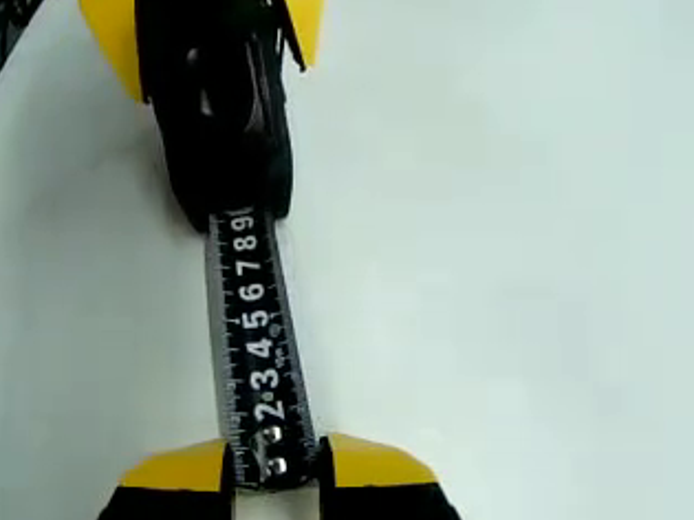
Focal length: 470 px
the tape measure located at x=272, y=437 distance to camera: 11.3 cm.
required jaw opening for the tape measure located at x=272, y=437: 2.5 cm.
